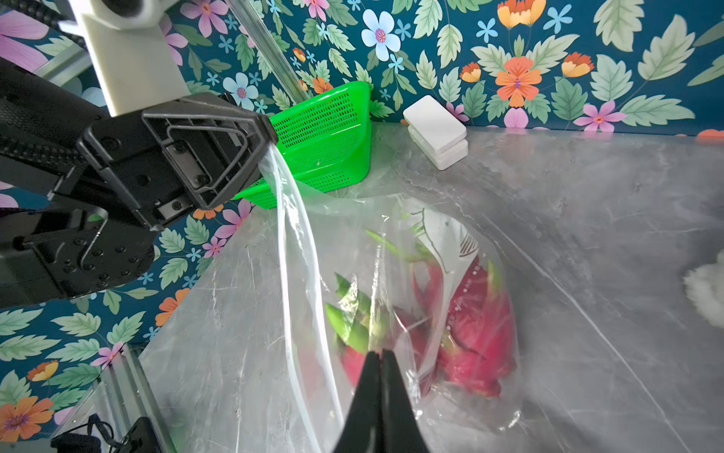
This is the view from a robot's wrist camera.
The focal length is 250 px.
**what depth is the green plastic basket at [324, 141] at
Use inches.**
~28.5 inches

